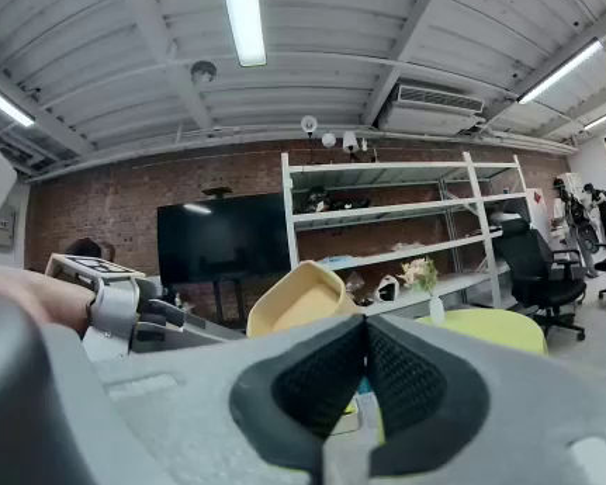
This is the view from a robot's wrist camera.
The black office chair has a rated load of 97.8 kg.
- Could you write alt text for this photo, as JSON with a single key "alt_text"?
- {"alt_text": "Fisheye view past a gripper's dark jaws into a room with a brick wall, a large screen, white shelves and a black office chair."}
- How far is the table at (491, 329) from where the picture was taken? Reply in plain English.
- It's roughly 2 ft from the lens.
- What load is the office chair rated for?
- 97.8 kg
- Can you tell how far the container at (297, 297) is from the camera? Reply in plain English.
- Around 1 ft.
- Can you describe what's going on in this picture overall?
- This is a wide, distorted view of a workshop-like room with a brick wall and a white ceiling, seen past a gripper with dark jaws. A large dark screen and white metal shelving stand along the wall, with a black office chair to the right. Someone's arm reaches in from the left, near a pale yellow open container.
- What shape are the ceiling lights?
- Long, narrow rectangles
